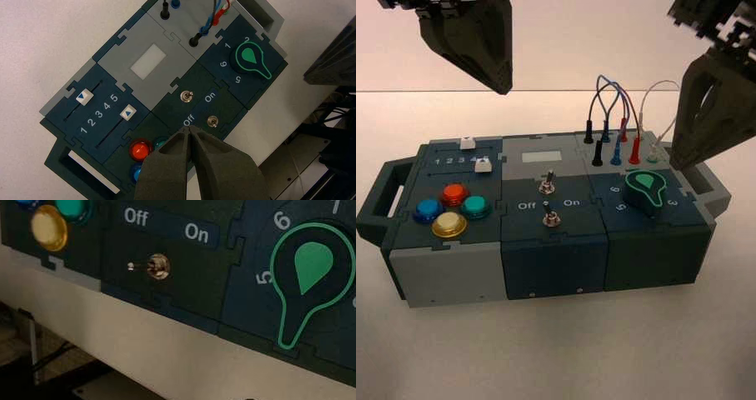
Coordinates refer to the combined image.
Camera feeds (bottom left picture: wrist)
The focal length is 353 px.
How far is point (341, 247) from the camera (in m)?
0.161
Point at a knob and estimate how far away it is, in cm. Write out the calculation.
Pixel: (312, 269)
Edges: (273, 249), (330, 306)
Apparent size = sqrt((330 - 273)^2 + (306 - 249)^2) = 81 px
Actual size ≈ 3.9 cm
Depth = focal length * actual size / apparent size = 353 * 3.9 / 81 = 17.0 cm
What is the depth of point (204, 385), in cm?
35.1
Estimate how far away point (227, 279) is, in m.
0.212
